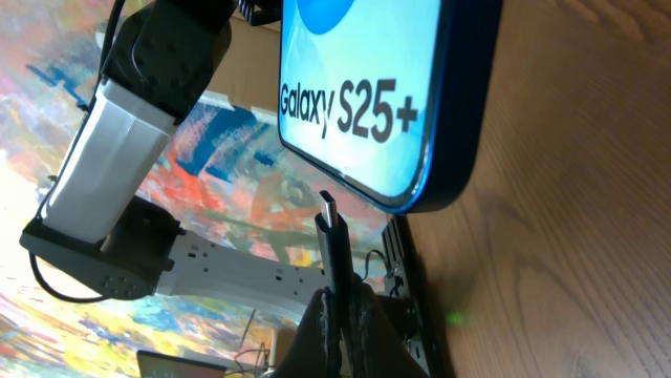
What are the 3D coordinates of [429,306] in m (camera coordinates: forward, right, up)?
(0.499, 0.143, -0.174)

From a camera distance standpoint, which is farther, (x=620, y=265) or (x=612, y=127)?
(x=612, y=127)

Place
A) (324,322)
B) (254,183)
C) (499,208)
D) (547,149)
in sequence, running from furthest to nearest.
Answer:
(254,183) → (499,208) → (547,149) → (324,322)

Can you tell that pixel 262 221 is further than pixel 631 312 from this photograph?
Yes

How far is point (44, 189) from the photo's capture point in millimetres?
1073

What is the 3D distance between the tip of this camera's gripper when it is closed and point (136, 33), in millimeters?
207

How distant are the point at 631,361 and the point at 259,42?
83.7 cm

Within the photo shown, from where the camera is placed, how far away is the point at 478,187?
0.454m

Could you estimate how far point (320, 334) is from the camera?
0.070 m

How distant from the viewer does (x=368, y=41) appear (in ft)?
0.178

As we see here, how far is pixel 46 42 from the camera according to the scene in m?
0.809

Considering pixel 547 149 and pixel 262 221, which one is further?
pixel 262 221

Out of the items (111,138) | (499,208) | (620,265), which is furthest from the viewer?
(499,208)

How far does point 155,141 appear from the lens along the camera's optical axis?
247mm

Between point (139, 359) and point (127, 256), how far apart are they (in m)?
1.304

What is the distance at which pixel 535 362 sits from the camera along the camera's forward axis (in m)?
0.316

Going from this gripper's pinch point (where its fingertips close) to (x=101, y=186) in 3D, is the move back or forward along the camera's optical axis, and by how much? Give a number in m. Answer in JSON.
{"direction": "forward", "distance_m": 0.177}

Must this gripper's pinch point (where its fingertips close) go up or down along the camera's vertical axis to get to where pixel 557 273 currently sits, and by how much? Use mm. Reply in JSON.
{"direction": "down", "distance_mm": 46}

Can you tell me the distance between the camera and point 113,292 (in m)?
0.336

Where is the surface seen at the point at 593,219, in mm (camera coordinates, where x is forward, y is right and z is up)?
(293, 228, -28)

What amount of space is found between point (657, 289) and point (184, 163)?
104.5 centimetres

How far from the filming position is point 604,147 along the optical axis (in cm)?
30.0

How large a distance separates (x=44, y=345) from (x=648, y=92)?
8.112ft

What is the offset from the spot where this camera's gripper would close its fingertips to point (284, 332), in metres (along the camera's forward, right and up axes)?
(1.538, -0.228, -0.662)

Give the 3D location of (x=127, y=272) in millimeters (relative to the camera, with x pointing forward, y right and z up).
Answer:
(328, -199, -83)

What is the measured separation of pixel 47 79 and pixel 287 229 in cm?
78.1
